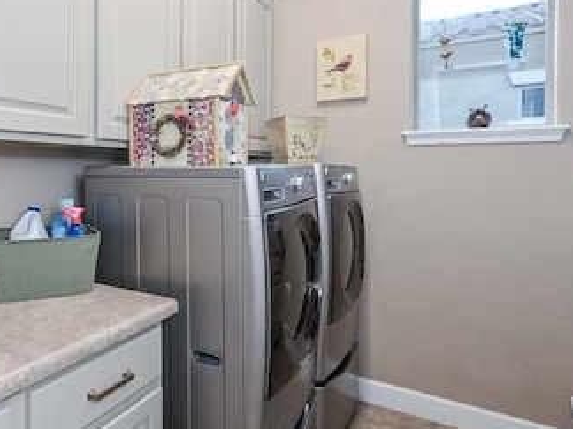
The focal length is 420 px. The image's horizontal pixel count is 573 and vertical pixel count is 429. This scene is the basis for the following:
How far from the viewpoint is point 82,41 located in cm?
116

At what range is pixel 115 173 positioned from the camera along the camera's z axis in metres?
1.31

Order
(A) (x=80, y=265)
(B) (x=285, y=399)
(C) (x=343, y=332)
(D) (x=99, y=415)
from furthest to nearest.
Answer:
(C) (x=343, y=332)
(B) (x=285, y=399)
(A) (x=80, y=265)
(D) (x=99, y=415)

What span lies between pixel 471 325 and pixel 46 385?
2.10 metres

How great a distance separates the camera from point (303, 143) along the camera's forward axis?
2069 mm

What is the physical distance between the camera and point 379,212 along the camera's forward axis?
98.3 inches

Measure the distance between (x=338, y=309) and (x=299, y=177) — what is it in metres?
0.76

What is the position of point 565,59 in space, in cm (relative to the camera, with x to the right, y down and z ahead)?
(117, -71, 219)

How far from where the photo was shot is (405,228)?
8.09 ft

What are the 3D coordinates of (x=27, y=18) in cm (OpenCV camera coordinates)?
(-71, -54, 97)

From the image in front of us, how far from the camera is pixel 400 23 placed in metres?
2.35

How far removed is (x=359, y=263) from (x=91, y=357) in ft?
5.10

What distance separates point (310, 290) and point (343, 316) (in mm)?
559

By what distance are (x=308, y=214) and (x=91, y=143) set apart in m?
0.80

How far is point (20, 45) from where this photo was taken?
962 mm

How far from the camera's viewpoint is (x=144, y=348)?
1.06m

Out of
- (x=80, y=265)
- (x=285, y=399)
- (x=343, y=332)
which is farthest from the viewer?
(x=343, y=332)

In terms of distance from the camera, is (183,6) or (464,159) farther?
(464,159)

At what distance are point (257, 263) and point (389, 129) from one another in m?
1.50

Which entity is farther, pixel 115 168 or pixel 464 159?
pixel 464 159

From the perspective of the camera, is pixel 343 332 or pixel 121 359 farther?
pixel 343 332

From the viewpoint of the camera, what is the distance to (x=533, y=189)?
2.28 m

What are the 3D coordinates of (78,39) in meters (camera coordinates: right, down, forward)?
(-0.64, -0.55, 1.15)
